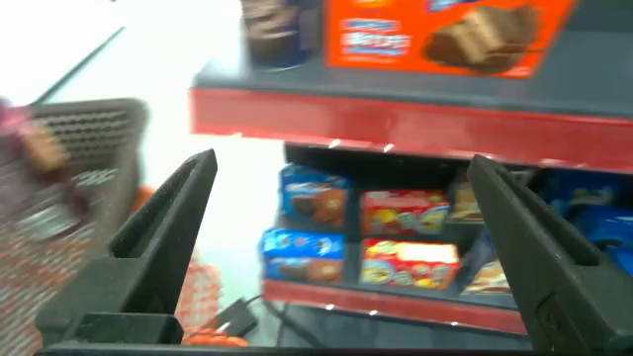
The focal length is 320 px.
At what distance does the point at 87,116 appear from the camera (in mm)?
445

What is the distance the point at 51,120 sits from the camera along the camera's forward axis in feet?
1.456

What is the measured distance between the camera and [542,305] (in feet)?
0.280

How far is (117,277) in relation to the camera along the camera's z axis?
72mm

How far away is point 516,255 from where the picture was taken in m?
0.097

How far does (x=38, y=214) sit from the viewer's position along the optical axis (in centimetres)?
34.9

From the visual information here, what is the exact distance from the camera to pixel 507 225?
101mm
